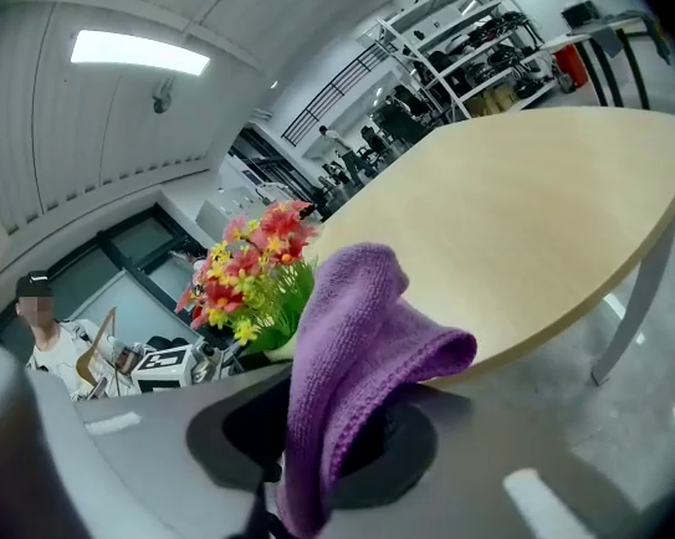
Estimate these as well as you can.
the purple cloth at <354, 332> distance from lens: 2.9 in
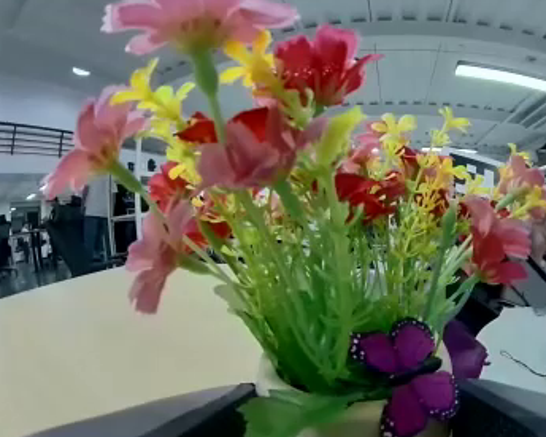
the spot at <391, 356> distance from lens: 3.0 in
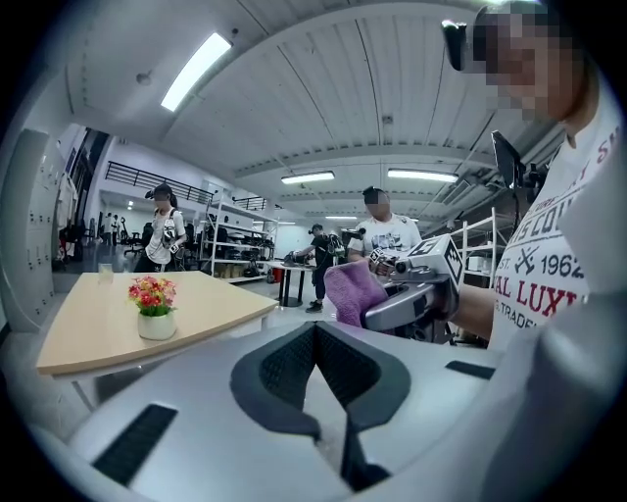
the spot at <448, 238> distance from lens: 6.5 in
